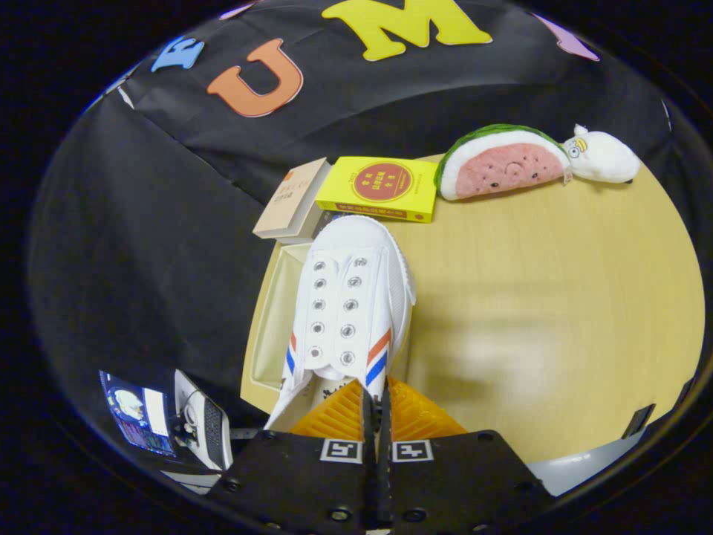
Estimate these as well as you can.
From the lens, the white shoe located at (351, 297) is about 14.2 cm away.
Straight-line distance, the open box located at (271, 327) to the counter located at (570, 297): 50.4 cm.
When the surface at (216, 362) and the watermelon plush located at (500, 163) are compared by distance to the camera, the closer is the watermelon plush located at (500, 163).
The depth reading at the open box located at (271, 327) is 37.9 cm.
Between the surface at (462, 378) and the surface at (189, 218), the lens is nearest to the surface at (462, 378).
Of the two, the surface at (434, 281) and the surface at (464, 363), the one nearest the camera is the surface at (464, 363).
